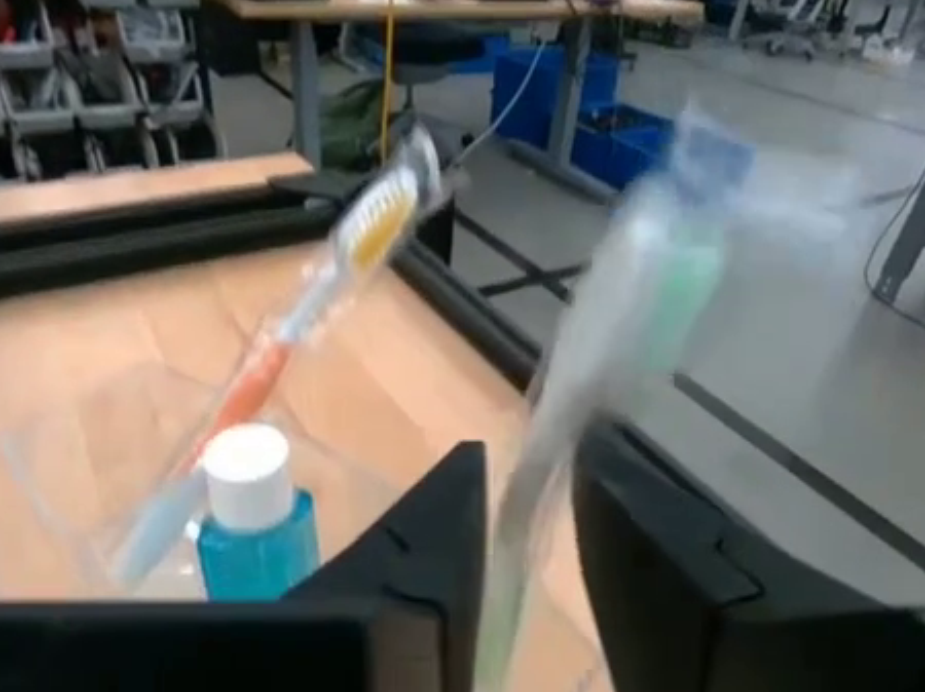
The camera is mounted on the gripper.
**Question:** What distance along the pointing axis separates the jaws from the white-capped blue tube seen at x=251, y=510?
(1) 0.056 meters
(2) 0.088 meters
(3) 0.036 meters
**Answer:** (1) 0.056 meters

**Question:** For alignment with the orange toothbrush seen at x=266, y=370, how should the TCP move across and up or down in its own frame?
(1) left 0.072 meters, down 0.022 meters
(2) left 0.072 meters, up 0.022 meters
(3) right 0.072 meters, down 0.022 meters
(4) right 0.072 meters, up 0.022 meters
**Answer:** (1) left 0.072 meters, down 0.022 meters

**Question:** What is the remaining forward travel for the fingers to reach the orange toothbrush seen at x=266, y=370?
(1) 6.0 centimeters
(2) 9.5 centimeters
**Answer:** (2) 9.5 centimeters

